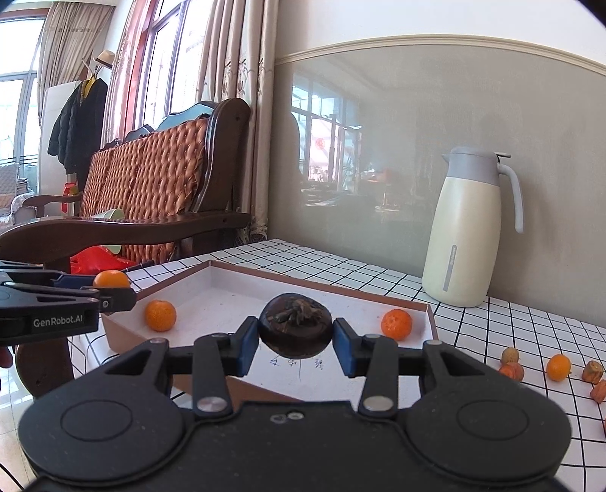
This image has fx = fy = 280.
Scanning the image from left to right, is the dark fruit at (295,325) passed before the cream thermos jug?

yes

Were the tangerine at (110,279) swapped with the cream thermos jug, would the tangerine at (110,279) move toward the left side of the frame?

no

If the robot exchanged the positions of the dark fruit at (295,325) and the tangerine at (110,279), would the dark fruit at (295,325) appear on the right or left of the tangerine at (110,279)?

left

